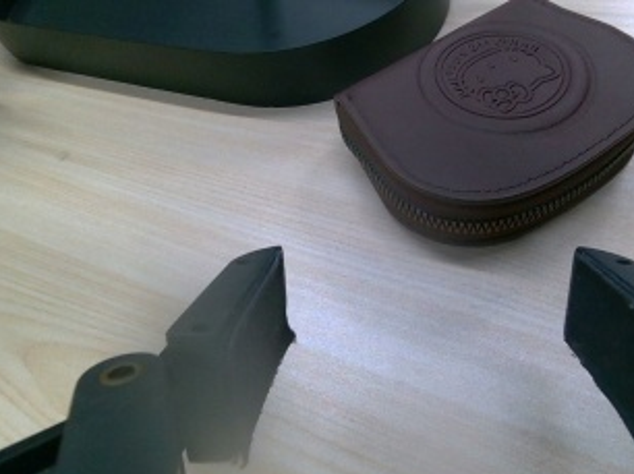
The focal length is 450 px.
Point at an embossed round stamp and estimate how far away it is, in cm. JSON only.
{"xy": [502, 77], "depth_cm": 15.9}
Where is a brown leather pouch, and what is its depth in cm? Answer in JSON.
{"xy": [492, 127], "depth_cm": 14.7}
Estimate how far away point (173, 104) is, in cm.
22.1
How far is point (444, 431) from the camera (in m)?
0.127
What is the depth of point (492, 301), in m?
0.145
